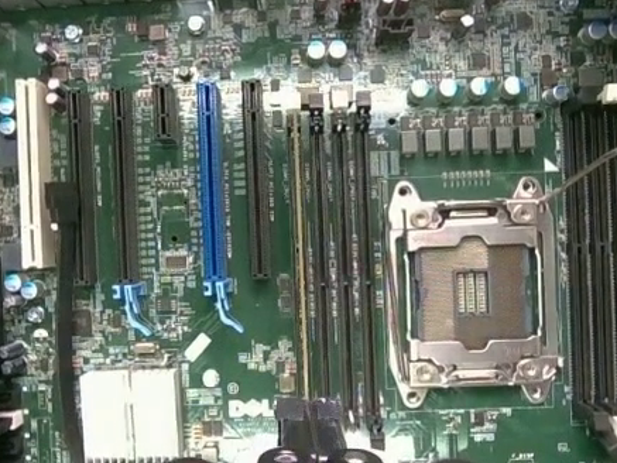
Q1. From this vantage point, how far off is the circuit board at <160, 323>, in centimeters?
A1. Around 25.7 centimeters

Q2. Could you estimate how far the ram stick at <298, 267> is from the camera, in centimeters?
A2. Around 25.7 centimeters

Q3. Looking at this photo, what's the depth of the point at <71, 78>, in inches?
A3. Around 10.2 inches

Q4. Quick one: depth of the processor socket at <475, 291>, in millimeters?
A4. Around 258 millimeters

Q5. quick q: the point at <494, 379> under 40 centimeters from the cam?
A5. Yes

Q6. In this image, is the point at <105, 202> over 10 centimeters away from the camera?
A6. Yes

